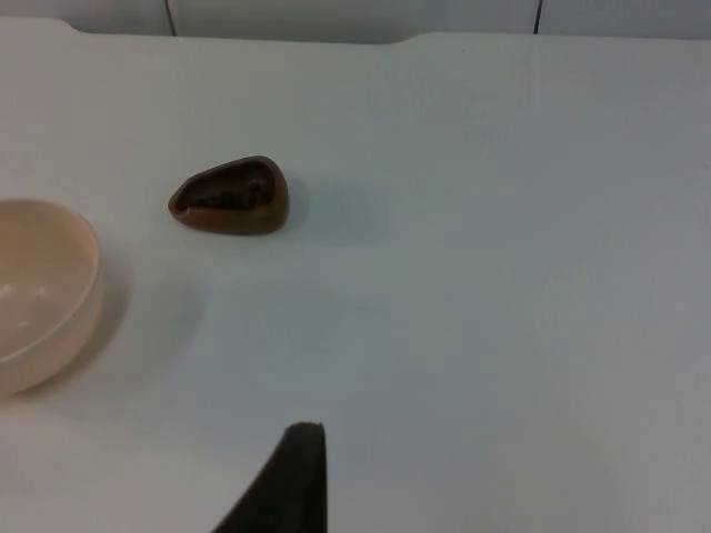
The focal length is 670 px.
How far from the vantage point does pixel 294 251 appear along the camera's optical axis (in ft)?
1.73

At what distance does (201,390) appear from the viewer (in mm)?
448

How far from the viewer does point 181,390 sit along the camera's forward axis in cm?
44.8

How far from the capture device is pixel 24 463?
1.375 ft

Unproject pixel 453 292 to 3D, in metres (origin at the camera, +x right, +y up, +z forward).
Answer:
(0.073, -0.005, 0.494)

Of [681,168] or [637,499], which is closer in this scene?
[637,499]

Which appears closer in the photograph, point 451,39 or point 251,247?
point 251,247

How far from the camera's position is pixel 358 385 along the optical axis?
446mm

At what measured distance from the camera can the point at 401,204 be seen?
0.56 m

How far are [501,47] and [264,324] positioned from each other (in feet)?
1.36

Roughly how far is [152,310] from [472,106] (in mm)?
351

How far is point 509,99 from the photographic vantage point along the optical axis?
645 mm

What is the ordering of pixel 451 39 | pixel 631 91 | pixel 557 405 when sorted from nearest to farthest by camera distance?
1. pixel 557 405
2. pixel 631 91
3. pixel 451 39

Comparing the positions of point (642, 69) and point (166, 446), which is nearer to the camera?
point (166, 446)

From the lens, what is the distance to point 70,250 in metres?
0.48

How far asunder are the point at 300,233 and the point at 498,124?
21.9 cm

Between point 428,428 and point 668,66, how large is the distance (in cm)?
47.2

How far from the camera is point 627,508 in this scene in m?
0.39

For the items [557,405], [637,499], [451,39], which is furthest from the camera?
[451,39]

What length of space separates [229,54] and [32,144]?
21.7 centimetres

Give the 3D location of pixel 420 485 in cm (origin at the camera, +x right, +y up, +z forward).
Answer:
(3.9, -11.8, 40.0)

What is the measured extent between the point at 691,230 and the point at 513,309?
0.16m

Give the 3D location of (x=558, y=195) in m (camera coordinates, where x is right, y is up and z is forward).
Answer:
(0.167, 0.074, 0.556)
